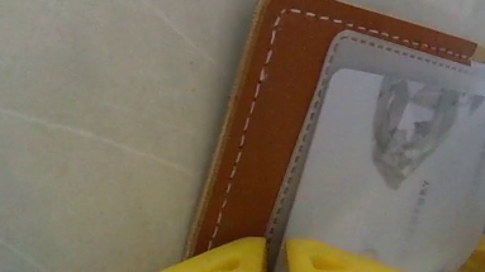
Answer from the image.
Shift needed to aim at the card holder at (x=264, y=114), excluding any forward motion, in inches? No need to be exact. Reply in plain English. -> Shift 0 inches left and 1 inch up.
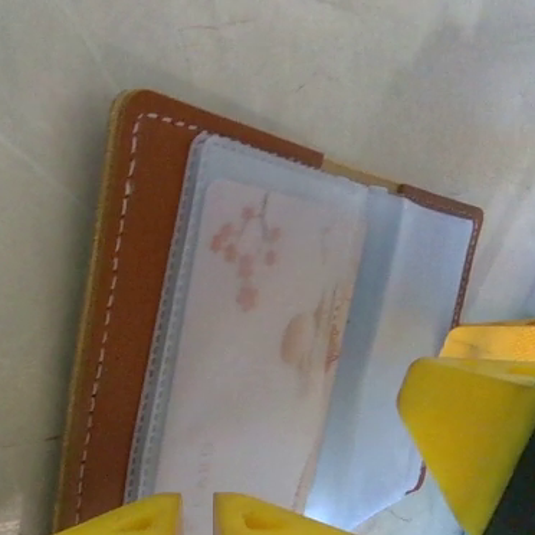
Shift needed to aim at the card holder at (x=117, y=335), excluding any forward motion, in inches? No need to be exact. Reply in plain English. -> Shift 1 inch left and 1 inch up.
